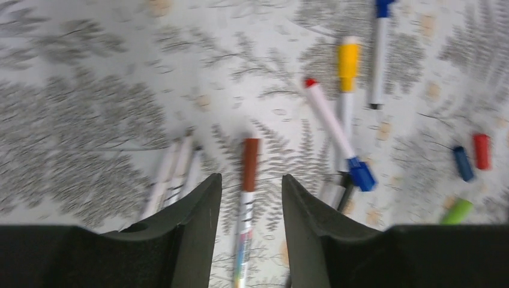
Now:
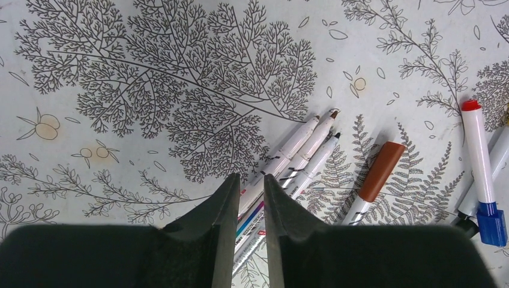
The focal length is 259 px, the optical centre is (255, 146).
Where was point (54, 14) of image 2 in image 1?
out of view
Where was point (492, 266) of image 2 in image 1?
[391, 203]
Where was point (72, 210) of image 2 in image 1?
out of view
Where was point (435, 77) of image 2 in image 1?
[265, 73]
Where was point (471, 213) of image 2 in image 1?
[346, 169]
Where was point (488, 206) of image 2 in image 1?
[352, 160]
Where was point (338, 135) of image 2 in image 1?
[199, 148]
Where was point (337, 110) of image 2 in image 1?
[191, 128]
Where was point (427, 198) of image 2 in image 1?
[308, 169]
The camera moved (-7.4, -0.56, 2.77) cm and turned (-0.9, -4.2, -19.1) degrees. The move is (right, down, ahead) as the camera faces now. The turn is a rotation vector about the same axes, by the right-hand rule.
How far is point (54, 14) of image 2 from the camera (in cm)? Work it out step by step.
In image 1: out of view, so can't triangulate
Estimated depth ≈ 12.5 cm
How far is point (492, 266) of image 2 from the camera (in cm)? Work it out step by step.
In image 1: (391, 203)
Lens distortion: small
Corrected for the turn = (391, 203) rotated by (0.9, 4.2, 19.1) degrees = (388, 247)
Parallax in x = 388 - 492 = -104 px
Pixels from centre = 388 - 255 = 133 px
Depth = (focal length × move right - pixels from centre × move ahead) / parallax = (259 × (-7.4) - 133 × 2.77) / (-104) = (-1916.6 - 368.41) / (-104) = -2285.01 / (-104) = 22.0 cm
